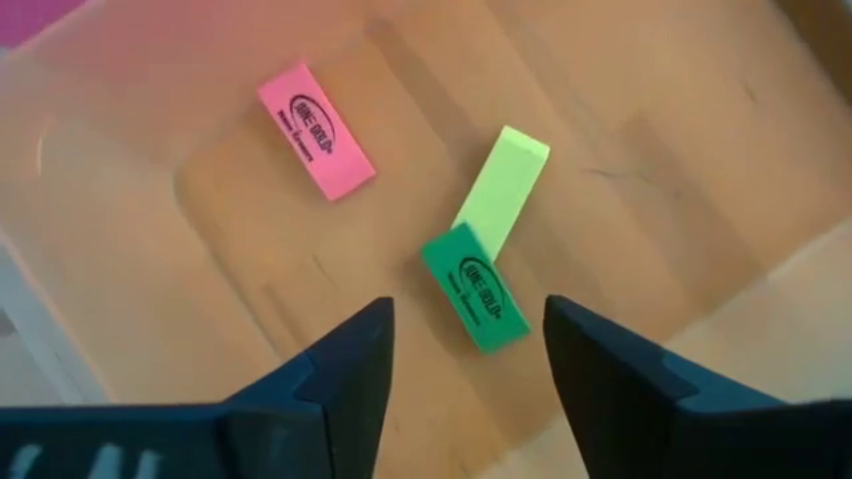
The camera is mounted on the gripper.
Supposing the image were spun a quarter turn four times, would the yellow-green eraser @ (503, 186) lie to the right or left of the pink eraser @ (317, 129)? right
In this photo, which edge of the pink eraser @ (317, 129) faces toward the yellow-green eraser @ (503, 186): left or right? right
